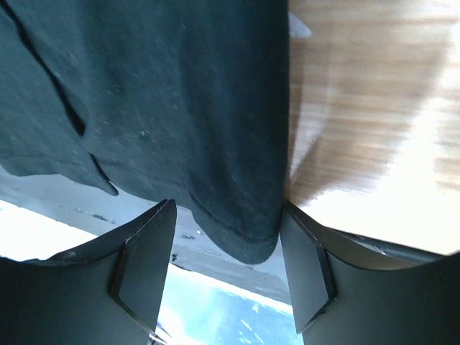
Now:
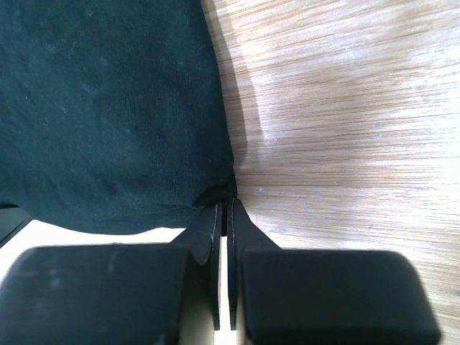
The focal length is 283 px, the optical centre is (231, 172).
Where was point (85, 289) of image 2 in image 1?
on the gripper
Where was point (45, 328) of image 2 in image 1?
on the gripper
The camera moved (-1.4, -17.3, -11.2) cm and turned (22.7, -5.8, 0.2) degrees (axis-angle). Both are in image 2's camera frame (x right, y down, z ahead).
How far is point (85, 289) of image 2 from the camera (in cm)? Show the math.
Match in image 1: it moves with the camera, so can't triangulate
Depth ≈ 3.1 cm
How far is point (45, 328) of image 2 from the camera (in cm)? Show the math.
Match in image 1: it moves with the camera, so can't triangulate
Depth ≈ 2.9 cm
